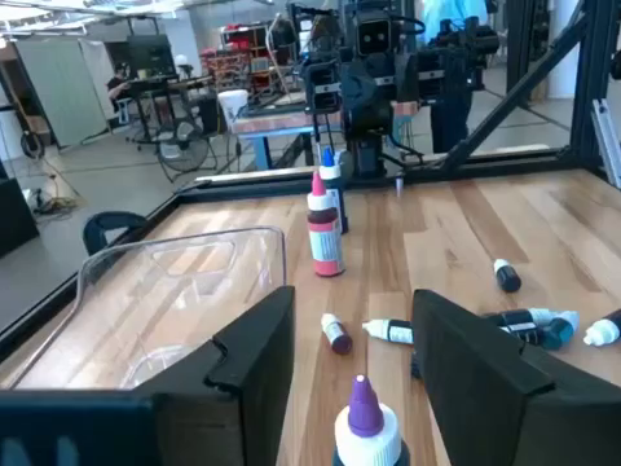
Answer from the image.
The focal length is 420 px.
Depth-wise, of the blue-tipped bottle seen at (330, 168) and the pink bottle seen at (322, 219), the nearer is the pink bottle.
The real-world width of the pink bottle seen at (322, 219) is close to 36 millimetres.
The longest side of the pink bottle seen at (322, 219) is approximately 124 millimetres.
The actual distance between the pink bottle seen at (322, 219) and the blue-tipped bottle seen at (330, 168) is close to 102 millimetres.
